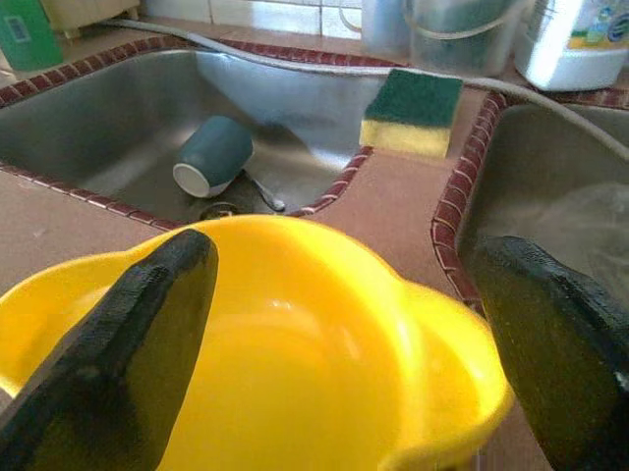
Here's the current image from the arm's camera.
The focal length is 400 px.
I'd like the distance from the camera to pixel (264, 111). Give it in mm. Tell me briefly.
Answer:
From the lens, pixel (264, 111) is about 548 mm away.
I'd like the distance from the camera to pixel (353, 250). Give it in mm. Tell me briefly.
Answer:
From the lens, pixel (353, 250) is about 142 mm away.
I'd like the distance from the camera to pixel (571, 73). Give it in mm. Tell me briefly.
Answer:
From the lens, pixel (571, 73) is about 357 mm away.
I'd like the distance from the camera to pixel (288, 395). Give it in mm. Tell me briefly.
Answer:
From the lens, pixel (288, 395) is about 148 mm away.
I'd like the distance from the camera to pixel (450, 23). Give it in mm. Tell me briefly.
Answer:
From the lens, pixel (450, 23) is about 362 mm away.
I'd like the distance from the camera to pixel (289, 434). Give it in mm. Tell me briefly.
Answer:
From the lens, pixel (289, 434) is about 142 mm away.
